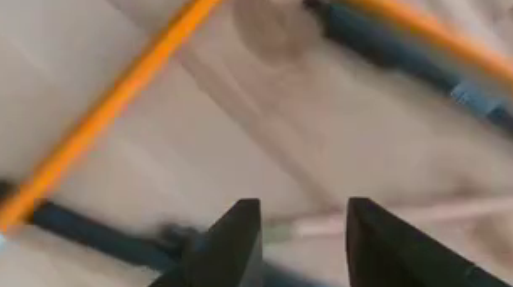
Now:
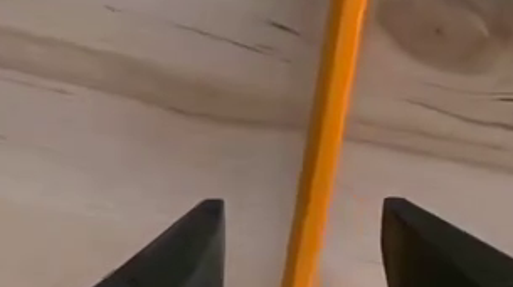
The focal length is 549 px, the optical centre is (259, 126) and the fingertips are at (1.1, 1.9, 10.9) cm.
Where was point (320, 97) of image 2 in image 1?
[174, 21]
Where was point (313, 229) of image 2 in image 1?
[114, 101]
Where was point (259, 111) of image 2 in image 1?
[133, 7]
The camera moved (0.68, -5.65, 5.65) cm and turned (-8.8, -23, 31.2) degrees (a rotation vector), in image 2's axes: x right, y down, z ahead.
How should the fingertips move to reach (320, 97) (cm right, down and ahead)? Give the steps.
Match in image 1: (174, 21)
Lens distortion: small
With the camera's turn undone = (174, 21) rotated by (8.8, 23, -31.2) degrees = (320, -64)
Parallax in y = -64 − 97 = -161 px
Pixels from centre = -64 − 126 = -190 px
Depth = (focal length × move down − pixels from centre × move ahead) / parallax = (549 × (-5.65) − (-190) × 5.65) / (-161) = (-3101.85 − (-1073.5)) / (-161) = -2028.35 / (-161) = 12.6 cm
Right of the camera = (x − centre x) × depth / focal length = (320 − 259) × 12.6 / 549 = 1.4 cm
Down from the camera = (y − centre y) × depth / focal length = (97 − 126) × 12.6 / 549 = -0.7 cm
Offset = (right, down, depth) − fingertips = (1.4, -0.7, 12.6) − (1.1, 1.9, 10.9) = (0.3, -2.6, 1.7) cm
Is that point where the fingertips would close? no
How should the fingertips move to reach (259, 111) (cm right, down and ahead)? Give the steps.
Match in image 1: (133, 7)
Lens distortion: small
With the camera's turn undone = (133, 7) rotated by (8.8, 23, -31.2) degrees = (279, -51)
Parallax in y = -51 − 111 = -162 px
Pixels from centre = -51 − 126 = -177 px
Depth = (focal length × move down − pixels from centre × move ahead) / parallax = (549 × (-5.65) − (-177) × 5.65) / (-162) = (-3101.85 − (-1000.05)) / (-162) = -2101.8 / (-162) = 13.0 cm
Right of the camera = (x − centre x) × depth / focal length = (259 − 259) × 13.0 / 549 = 0.0 cm
Down from the camera = (y − centre y) × depth / focal length = (111 − 126) × 13.0 / 549 = -0.4 cm
Offset = (right, down, depth) − fingertips = (0.0, -0.4, 13.0) − (1.1, 1.9, 10.9) = (-1.1, -2.3, 2.1) cm
Is that point where the fingertips would close? no
